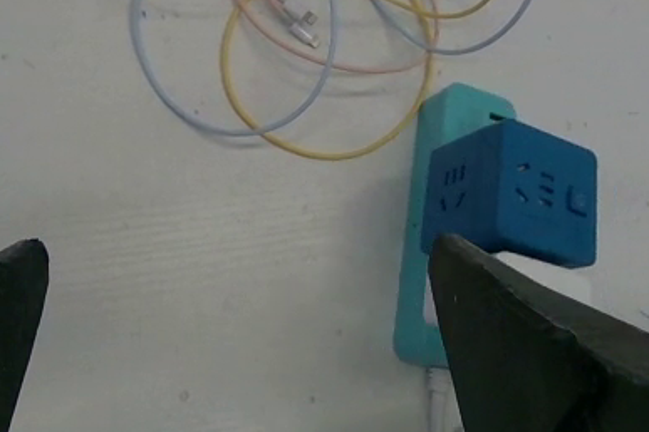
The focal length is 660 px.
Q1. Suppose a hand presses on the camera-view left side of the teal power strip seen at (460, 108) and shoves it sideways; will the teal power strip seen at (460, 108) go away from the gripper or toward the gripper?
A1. Away from the gripper.

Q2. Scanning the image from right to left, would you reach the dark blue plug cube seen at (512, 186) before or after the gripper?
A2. Before.

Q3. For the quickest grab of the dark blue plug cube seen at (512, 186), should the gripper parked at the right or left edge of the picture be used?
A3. Right.

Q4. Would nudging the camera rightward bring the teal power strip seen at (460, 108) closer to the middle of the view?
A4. Yes.

